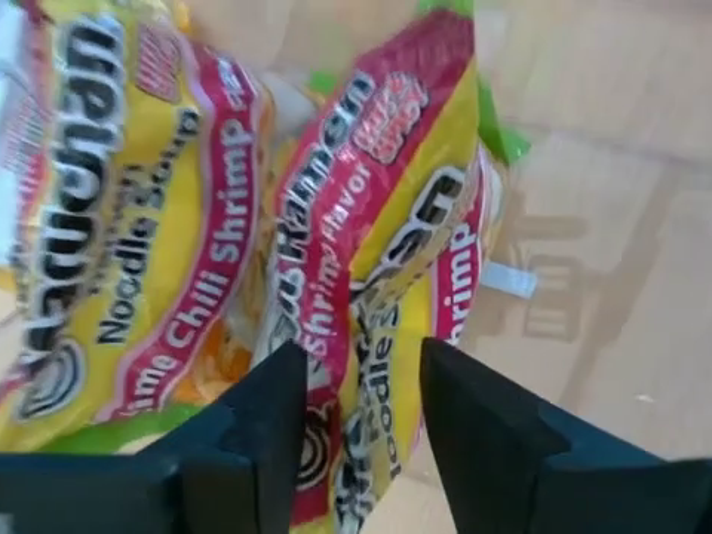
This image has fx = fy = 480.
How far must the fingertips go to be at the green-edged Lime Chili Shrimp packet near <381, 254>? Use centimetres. 2.9
